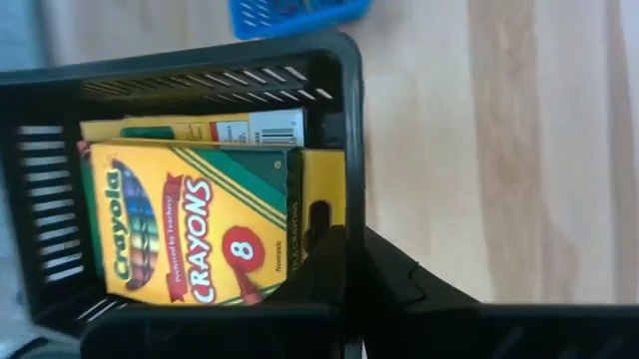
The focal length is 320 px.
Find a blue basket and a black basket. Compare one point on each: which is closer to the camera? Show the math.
Blue basket: at (263, 18), depth ≈ 28.1 cm
Black basket: at (292, 73), depth ≈ 10.2 cm
Compare the depths: 10.2 < 28.1
Closer: black basket
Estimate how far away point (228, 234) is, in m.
0.122
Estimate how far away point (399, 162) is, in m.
0.282
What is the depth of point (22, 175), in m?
0.149
